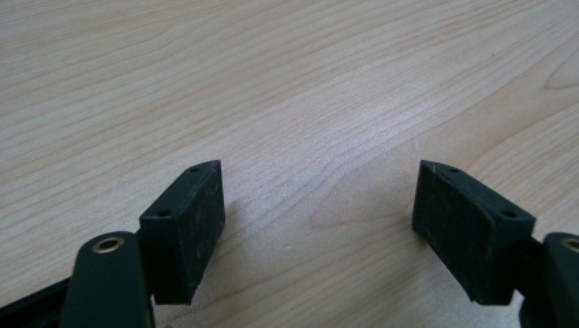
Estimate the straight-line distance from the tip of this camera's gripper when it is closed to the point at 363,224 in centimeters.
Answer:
2.3

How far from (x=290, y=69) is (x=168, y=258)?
0.352 feet

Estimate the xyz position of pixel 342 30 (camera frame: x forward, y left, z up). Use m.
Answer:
(0.158, -0.028, 0.071)

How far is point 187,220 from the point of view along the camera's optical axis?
0.067 m

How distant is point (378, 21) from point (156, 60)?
0.120 meters

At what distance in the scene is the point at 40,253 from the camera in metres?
0.101

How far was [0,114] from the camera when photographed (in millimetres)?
131

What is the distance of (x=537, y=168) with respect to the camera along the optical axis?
11.6 centimetres

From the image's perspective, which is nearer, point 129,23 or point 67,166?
point 67,166

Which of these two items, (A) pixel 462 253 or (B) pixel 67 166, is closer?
(A) pixel 462 253

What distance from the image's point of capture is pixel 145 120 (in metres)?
0.129

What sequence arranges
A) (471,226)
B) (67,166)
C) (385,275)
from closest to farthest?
(471,226)
(385,275)
(67,166)

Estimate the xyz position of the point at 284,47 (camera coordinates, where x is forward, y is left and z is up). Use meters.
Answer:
(0.152, 0.003, 0.060)

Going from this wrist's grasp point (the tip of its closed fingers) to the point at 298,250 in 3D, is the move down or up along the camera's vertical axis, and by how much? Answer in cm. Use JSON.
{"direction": "down", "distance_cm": 2.2}

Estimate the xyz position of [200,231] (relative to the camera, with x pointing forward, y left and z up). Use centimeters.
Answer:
(7.4, 2.2, -1.7)

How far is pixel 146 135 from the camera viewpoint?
12.5cm

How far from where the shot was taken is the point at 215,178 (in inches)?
3.38

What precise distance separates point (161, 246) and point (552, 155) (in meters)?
0.146

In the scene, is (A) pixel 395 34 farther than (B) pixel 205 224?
Yes

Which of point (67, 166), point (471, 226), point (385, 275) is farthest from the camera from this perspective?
point (67, 166)

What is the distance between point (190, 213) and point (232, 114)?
0.231ft

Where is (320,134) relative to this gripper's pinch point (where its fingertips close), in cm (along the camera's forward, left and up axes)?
(1.1, -0.3, 2.0)

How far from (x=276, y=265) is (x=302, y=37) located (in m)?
0.116

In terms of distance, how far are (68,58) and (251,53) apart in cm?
9.2

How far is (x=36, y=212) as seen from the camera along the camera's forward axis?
10.8 cm

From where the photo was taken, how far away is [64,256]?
0.329ft

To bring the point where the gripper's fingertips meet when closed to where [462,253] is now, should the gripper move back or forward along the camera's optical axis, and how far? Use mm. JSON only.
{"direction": "back", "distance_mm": 42}
